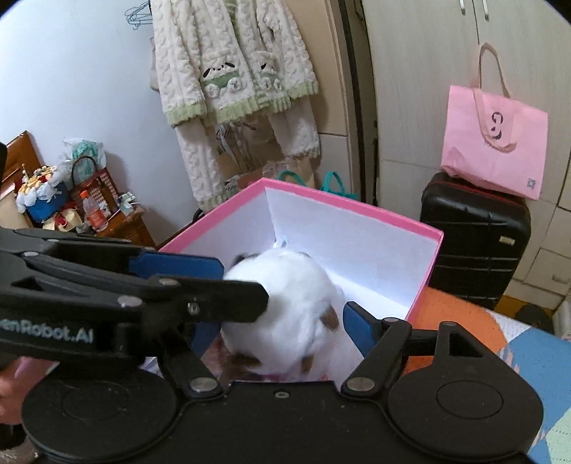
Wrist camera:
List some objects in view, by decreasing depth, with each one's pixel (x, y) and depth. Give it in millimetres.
wooden nightstand: [132, 227], 934 mm
plastic bottle: [95, 216], 854 mm
white fluffy jacket: [217, 61], 647 mm
black suitcase: [487, 233], 566 mm
pink white box: [381, 261], 251 mm

